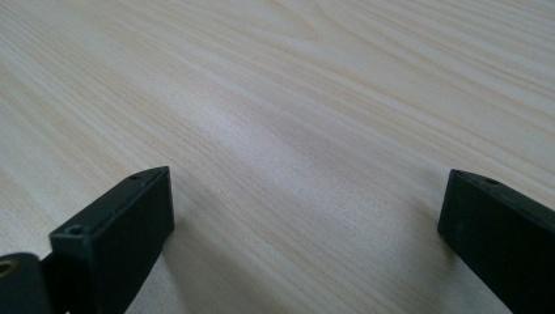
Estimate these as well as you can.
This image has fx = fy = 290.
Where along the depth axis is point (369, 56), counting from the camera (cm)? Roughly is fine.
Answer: 13
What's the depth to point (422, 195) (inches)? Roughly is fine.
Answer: 4
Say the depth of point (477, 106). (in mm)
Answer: 121
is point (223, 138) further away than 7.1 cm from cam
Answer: Yes.
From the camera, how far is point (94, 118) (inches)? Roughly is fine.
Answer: 5
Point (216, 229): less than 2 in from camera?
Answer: No.
